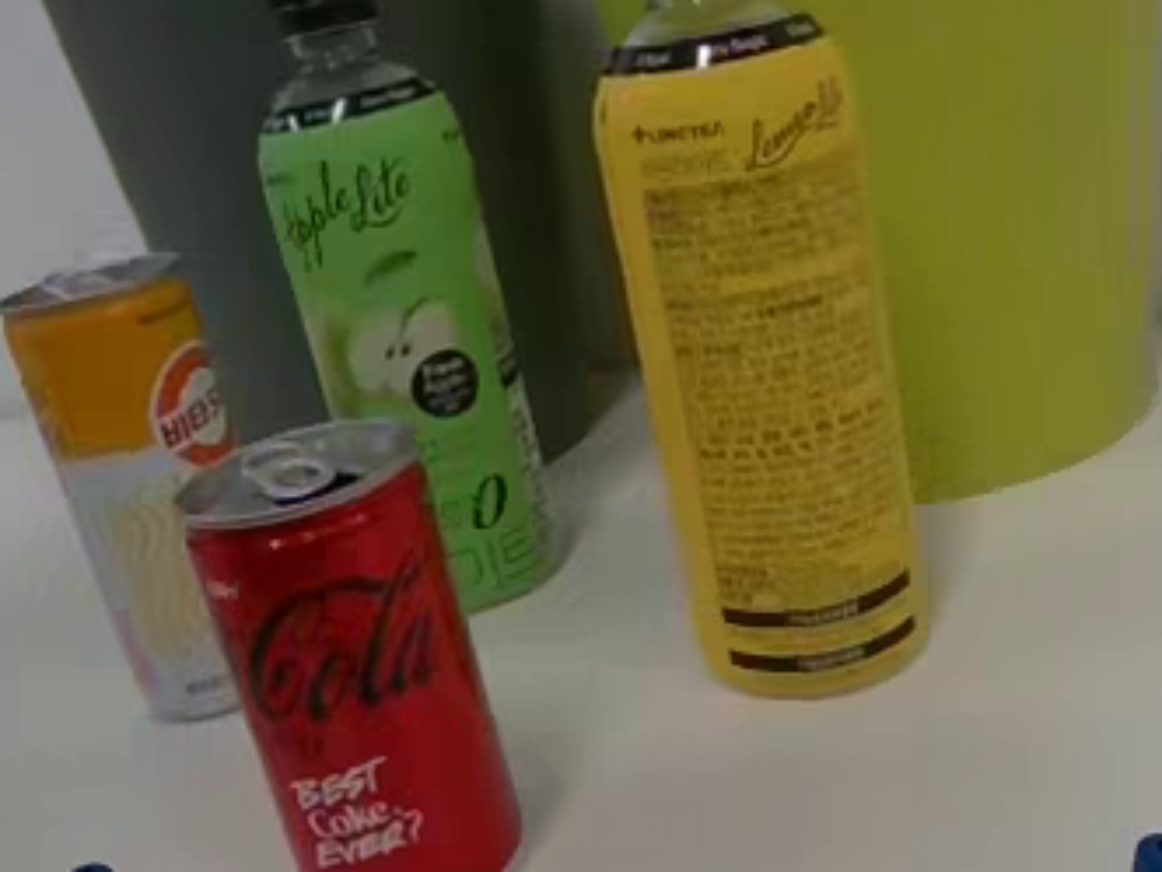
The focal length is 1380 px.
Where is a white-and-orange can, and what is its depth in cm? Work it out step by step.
Location: (124, 386)
Edge pixels: (83, 271), (230, 709)
Size in pixels = sqrt((230 - 83)^2 + (709 - 271)^2) = 462 px
Real size ≈ 13.6 cm
Distance = focal length * real size / size in pixels = 1380 * 13.6 / 462 = 40.6 cm
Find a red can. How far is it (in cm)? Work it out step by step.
Location: (344, 635)
Edge pixels: (245, 711), (469, 644)
Size in pixels = sqrt((469 - 245)^2 + (711 - 644)^2) = 234 px
Real size ≈ 4.9 cm
Distance = focal length * real size / size in pixels = 1380 * 4.9 / 234 = 28.9 cm
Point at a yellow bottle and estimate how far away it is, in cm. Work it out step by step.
Location: (736, 176)
Edge pixels: (631, 300), (868, 252)
Size in pixels = sqrt((868 - 631)^2 + (300 - 252)^2) = 242 px
Real size ≈ 5.8 cm
Distance = focal length * real size / size in pixels = 1380 * 5.8 / 242 = 33.1 cm
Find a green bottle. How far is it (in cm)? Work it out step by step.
Location: (372, 204)
Edge pixels: (301, 308), (491, 260)
Size in pixels = sqrt((491 - 301)^2 + (308 - 260)^2) = 196 px
Real size ≈ 6.0 cm
Distance = focal length * real size / size in pixels = 1380 * 6.0 / 196 = 42.2 cm
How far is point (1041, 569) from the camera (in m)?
0.405
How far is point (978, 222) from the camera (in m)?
0.424
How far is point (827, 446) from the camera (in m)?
0.334
